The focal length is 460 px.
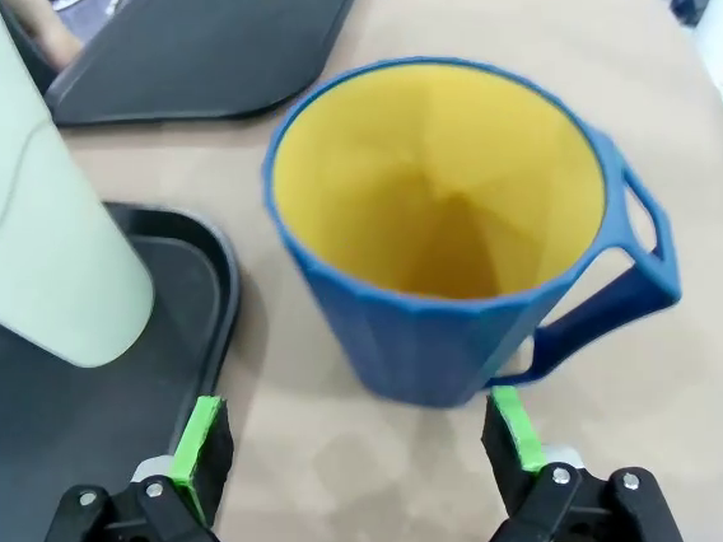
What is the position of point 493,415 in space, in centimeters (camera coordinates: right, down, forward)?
(3.7, 4.1, 12.2)

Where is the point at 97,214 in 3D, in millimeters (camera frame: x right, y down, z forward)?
(-109, -24, 169)

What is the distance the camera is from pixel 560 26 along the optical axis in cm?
33.3

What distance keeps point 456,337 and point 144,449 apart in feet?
0.516

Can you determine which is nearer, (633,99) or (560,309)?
(560,309)

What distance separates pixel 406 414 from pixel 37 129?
0.582 ft

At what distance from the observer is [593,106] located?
27.5cm

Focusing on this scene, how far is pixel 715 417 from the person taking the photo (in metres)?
0.166

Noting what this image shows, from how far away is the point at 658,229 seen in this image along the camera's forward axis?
0.105m

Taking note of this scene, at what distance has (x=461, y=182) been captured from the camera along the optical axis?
0.131m

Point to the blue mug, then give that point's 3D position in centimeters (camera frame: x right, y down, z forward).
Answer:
(433,256), at (2.5, -0.5, 15.7)

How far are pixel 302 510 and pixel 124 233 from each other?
180 millimetres

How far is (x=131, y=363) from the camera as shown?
20.0 centimetres

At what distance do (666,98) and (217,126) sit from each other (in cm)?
33.1

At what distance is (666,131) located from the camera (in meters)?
0.261

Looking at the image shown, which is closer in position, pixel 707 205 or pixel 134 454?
pixel 134 454

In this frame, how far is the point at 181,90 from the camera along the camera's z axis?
308 millimetres

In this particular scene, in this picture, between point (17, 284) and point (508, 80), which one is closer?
point (508, 80)
